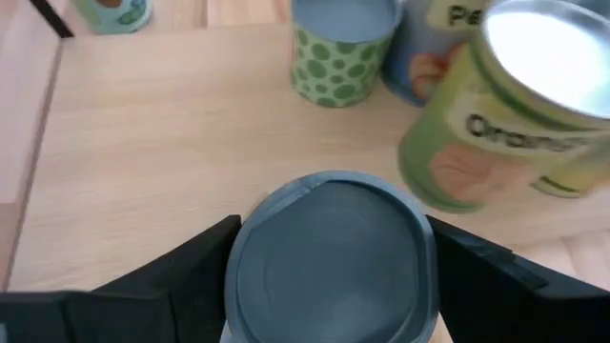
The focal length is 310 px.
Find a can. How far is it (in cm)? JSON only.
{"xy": [516, 115], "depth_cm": 10.9}
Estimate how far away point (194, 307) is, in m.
0.069
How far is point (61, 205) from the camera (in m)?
0.178
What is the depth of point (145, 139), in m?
0.199
